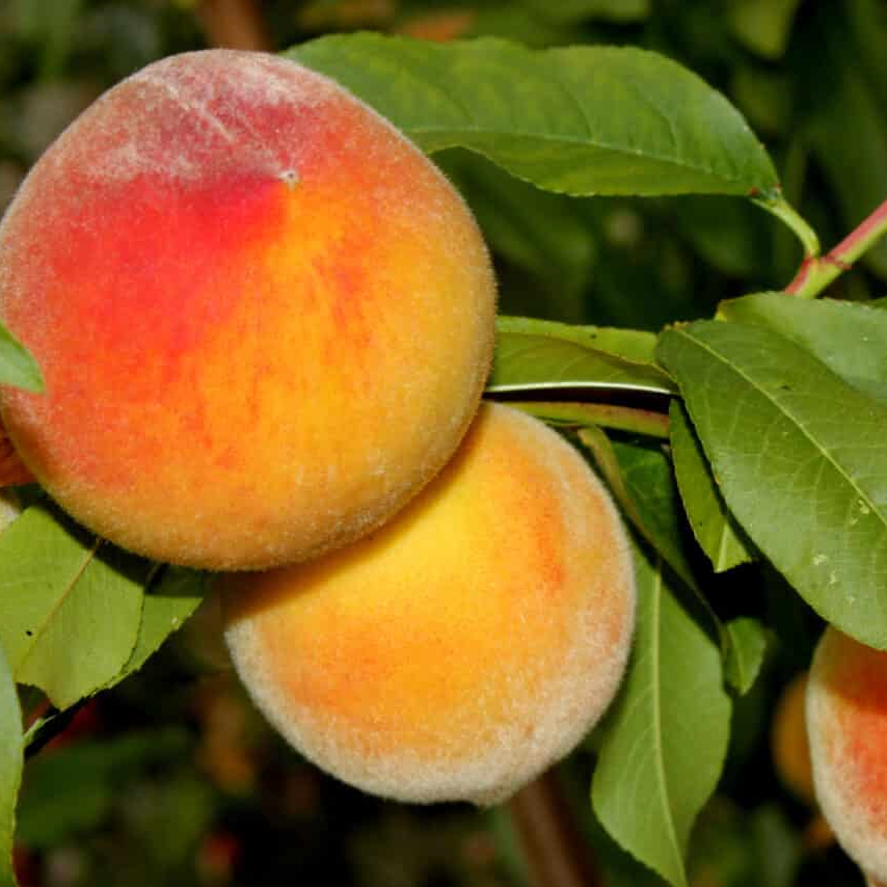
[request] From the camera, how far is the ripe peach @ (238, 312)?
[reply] Looking through the camera, the ripe peach @ (238, 312) is about 12.1in away.
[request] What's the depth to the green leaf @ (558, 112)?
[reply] The distance between the lens and the green leaf @ (558, 112) is 15.3in.
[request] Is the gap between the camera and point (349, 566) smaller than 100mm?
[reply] no
